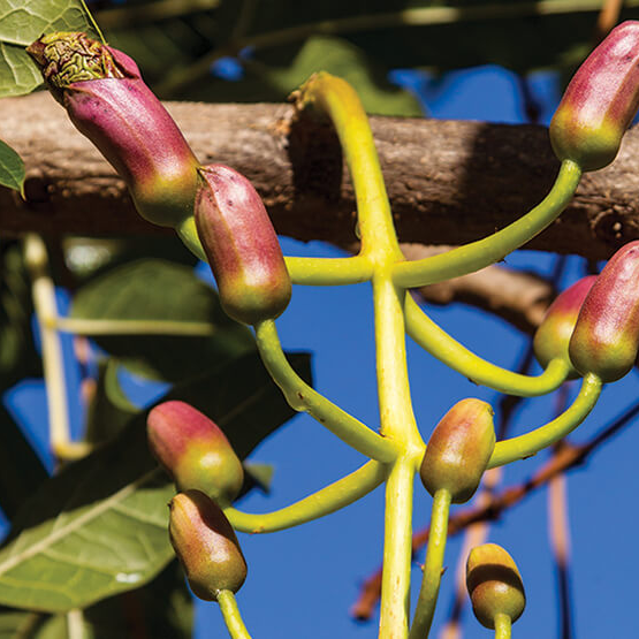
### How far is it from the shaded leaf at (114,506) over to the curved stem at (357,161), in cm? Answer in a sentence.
I get 10.4 cm.

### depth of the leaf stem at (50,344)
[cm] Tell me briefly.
Estimated at 43.7 cm.

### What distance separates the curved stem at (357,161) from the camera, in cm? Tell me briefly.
27.9 cm from the camera.

